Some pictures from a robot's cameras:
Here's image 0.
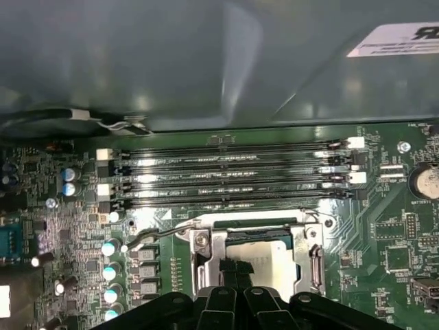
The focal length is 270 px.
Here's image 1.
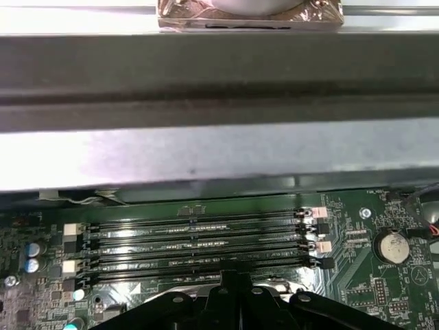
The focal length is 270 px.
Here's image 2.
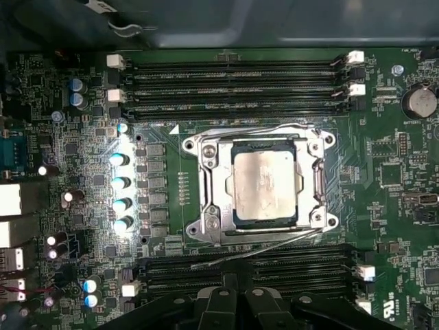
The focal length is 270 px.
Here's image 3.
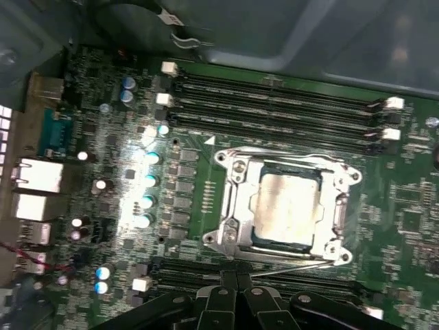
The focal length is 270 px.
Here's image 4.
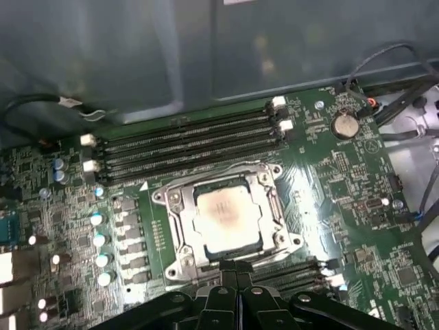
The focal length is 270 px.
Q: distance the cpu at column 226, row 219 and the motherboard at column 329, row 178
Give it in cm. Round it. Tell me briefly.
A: It's about 9 centimeters.
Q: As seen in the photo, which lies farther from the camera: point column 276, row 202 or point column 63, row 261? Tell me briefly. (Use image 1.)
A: point column 276, row 202
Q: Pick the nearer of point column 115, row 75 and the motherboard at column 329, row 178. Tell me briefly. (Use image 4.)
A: Point column 115, row 75, I think.
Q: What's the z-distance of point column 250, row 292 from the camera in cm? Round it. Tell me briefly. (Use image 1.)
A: Roughly 11 centimeters from the viewpoint.
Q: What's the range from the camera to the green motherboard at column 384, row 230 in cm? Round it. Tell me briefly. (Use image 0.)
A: 18 centimeters.
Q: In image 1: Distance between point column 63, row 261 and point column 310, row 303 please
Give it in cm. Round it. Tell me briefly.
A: Roughly 13 centimeters.
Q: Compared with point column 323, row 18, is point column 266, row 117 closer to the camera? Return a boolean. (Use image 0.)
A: false
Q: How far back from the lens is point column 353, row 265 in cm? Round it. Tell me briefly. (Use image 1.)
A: Somewhere near 18 centimeters.
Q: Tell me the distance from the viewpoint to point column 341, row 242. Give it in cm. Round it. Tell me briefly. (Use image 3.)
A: 19 centimeters, roughly.
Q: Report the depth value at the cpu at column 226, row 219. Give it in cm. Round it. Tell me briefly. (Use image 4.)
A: It's about 20 centimeters away.
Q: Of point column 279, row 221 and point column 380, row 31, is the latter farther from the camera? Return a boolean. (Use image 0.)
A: false
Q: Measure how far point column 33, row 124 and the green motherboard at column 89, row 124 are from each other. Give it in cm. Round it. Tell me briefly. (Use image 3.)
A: My estimate is 3 centimeters.
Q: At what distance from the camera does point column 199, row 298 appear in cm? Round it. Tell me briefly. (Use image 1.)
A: About 11 centimeters.
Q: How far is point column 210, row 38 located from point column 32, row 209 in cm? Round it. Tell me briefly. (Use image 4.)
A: About 18 centimeters apart.
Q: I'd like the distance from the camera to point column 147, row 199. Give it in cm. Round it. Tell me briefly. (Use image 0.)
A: Roughly 17 centimeters from the viewpoint.
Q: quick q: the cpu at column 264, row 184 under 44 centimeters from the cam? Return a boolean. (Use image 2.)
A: true
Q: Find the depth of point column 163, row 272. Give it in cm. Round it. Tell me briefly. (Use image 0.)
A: Estimated at 17 centimeters.
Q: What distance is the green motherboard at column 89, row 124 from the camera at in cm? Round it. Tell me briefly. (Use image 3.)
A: Around 18 centimeters.
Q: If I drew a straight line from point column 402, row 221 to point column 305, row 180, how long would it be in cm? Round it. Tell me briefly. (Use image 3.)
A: 8 centimeters or so.
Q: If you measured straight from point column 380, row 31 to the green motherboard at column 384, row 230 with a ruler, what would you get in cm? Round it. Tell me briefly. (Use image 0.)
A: Roughly 15 centimeters.
